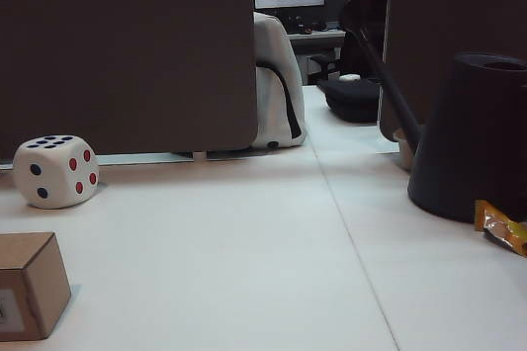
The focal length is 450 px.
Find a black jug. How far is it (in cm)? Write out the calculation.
Location: (476, 136)
Opposite edges: (408, 194), (456, 55)
Apparent size = √((456 - 408)² + (194 - 55)²) = 147 px
Physical size ≈ 17.3 cm
Depth = focal length × physical size / apparent size = 450 × 17.3 / 147 = 53.0 cm
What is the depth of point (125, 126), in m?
0.730
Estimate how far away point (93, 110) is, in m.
0.717
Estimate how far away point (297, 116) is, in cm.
79.8
